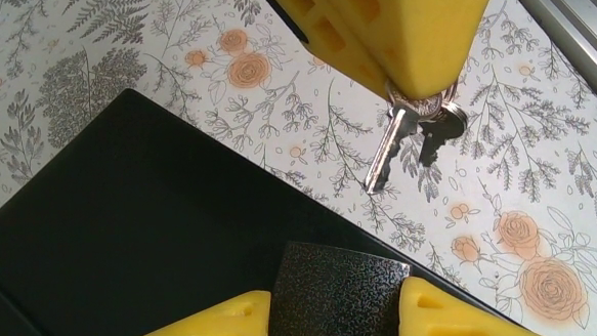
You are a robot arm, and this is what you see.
Along the direction of approach, how far does the silver key @ (407, 112) lie ahead of the tips? Report lengths in meters. Number only.
Answer: 0.026
With a tolerance of 0.03 m, is the gripper pointed at the silver key @ (407, 112)?
Answer: No
